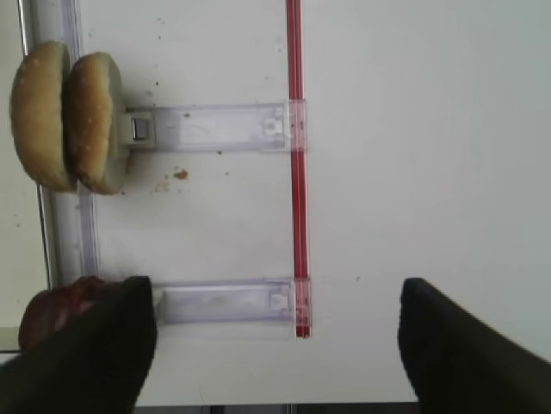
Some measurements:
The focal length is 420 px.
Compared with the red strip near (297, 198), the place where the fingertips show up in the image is lower.
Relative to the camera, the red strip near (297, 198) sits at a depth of 12.7 inches.
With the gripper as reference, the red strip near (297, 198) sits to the right.
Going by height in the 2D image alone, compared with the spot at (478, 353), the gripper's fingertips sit higher.
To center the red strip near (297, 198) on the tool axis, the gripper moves 0.6 inches right and 1.9 inches down.
